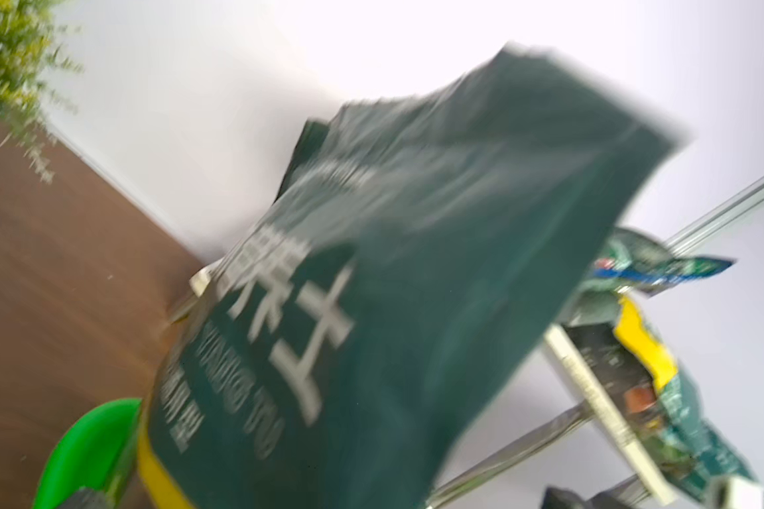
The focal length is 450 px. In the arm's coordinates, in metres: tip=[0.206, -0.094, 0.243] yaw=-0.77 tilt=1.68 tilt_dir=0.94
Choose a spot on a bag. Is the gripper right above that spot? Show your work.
Bag: pixel (377, 305)
Where the gripper would land: (319, 495)
Offset right in the image ≈ -0.018 m (as if seen from straight overhead; perspective puts the point's pixel right of the landing spot)
Offset up in the image ≈ 0.016 m
Image right, in the arm's axes = (cos(yaw), sin(yaw)) = (cos(-0.77), sin(-0.77)) = (0.718, -0.696)
Image up, in the arm's axes = (-sin(yaw), cos(yaw)) = (0.696, 0.718)
Move = offset right · image right + offset up · image up = -0.018 · (0.718, -0.696) + 0.016 · (0.696, 0.718) = (-0.002, 0.024) m
New position = tip + move = (0.206, -0.094) + (-0.002, 0.024) = (0.204, -0.070) m
Length of the move = √((-0.002)² + 0.024²) = 0.024 m
Lined up (within 0.02 m)? 0.024 ≥ 0.02, so no
